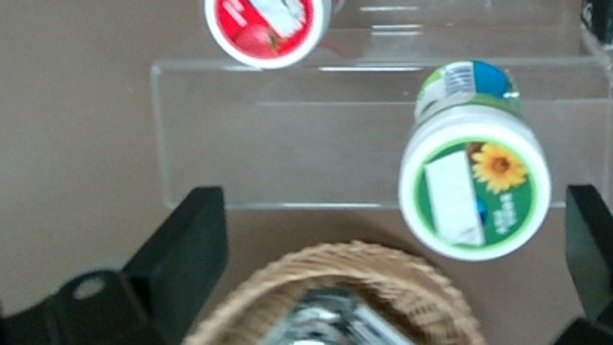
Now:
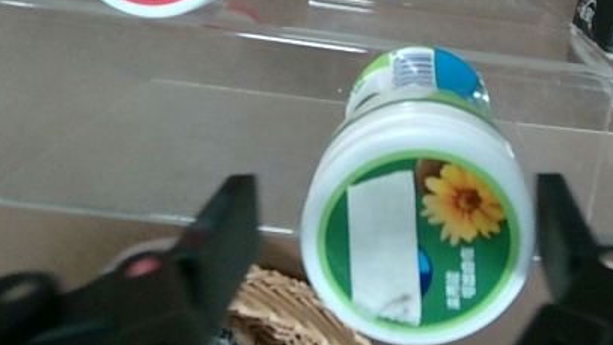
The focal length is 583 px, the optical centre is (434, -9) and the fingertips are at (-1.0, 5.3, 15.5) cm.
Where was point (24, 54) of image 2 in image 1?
[186, 102]
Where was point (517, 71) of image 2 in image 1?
[536, 68]
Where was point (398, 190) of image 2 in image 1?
[457, 163]
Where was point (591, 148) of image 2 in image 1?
[601, 113]
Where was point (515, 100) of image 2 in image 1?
[538, 90]
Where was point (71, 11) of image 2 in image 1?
[216, 69]
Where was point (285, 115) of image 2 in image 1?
[371, 121]
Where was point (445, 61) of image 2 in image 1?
[481, 70]
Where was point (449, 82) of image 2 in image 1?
[485, 86]
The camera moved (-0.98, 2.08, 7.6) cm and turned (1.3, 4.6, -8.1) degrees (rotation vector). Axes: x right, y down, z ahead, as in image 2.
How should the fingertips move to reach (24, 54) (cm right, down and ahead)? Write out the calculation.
Same point in image 1: (186, 102)
Lens distortion: small
Without the rotation = (186, 102) rotated by (-1.3, -4.6, 8.1) degrees = (113, 79)
Shift in x = 113 - 24 = 89 px
Pixels from centre = 113 - 434 = -321 px
Depth = (focal length * move right - pixels from centre * move ahead) / shift = (583 * (-0.98) - (-321) * 7.6) / 89 = (-571.34 - (-2439.6)) / 89 = 1868.26 / 89 = 21.0 cm
Right of the camera: about -15.0 cm
Down from the camera: about 2.3 cm
Offset = (right, down, depth) - fingertips = (-15.0, 2.3, 21.0) - (-1.0, 5.3, 15.5) = (-14.0, -3.0, 5.5) cm
Would closing now pinch that exact spot? no
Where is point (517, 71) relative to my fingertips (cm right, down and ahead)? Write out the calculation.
Same point in image 1: (536, 68)
Lens distortion: small
Without the rotation = (536, 68) rotated by (-1.3, -4.6, 8.1) degrees = (476, 91)
Shift in x = 476 - 517 = -41 px
Pixels from centre = 476 - 434 = 42 px
Depth = (focal length * move right - pixels from centre * move ahead) / shift = (583 * (-0.98) - 42 * 7.6) / (-41) = (-571.34 - 319.2) / (-41) = -890.54 / (-41) = 21.7 cm
Right of the camera = (x - centre x) * depth / focal length = (517 - 434) * 21.7 / 583 = 3.1 cm
Down from the camera = (y - centre y) * depth / focal length = (71 - (-9)) * 21.7 / 583 = 3.0 cm
Offset = (right, down, depth) - fingertips = (3.1, 3.0, 21.7) - (-1.0, 5.3, 15.5) = (4.1, -2.3, 6.2) cm
Would closing now pinch that exact spot? no
